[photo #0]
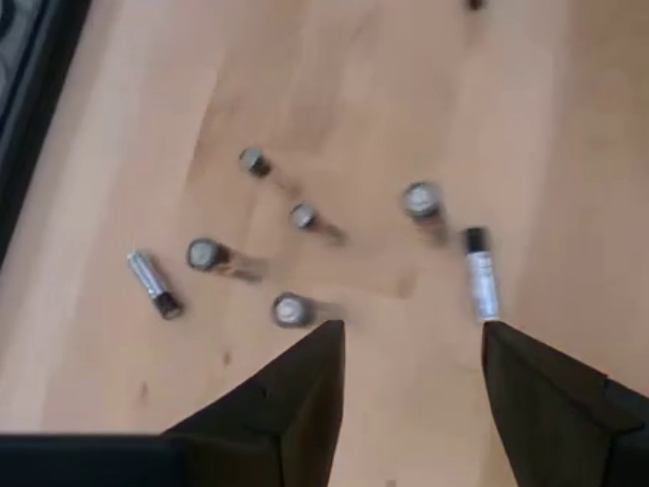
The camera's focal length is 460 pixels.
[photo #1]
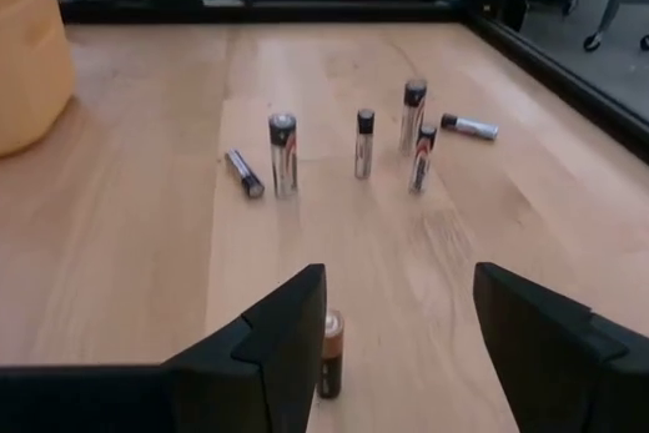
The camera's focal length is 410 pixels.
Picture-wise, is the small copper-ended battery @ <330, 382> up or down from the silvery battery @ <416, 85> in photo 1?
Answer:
down
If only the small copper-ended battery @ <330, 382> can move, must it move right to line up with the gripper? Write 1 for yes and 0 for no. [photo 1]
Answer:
1
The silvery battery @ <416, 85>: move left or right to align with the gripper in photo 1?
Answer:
left
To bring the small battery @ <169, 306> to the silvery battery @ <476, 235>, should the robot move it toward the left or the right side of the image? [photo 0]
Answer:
right
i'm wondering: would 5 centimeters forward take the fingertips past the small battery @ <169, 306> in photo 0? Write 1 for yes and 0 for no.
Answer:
0
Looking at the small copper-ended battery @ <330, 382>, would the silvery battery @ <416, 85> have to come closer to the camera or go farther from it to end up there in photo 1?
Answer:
closer
